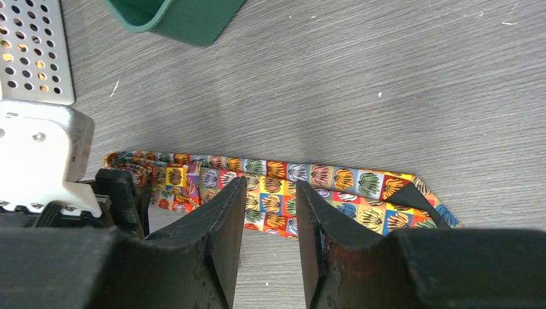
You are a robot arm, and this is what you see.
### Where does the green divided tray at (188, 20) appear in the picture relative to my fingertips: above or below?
In the picture, the green divided tray at (188, 20) is above the fingertips.

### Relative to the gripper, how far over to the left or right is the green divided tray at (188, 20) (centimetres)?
For the fingers to line up with the green divided tray, the hand should shift 7 centimeters to the left.

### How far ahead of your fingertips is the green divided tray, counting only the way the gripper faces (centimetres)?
The forward distance from the fingertips along the gripper's pointing direction to the green divided tray is 15 centimeters.

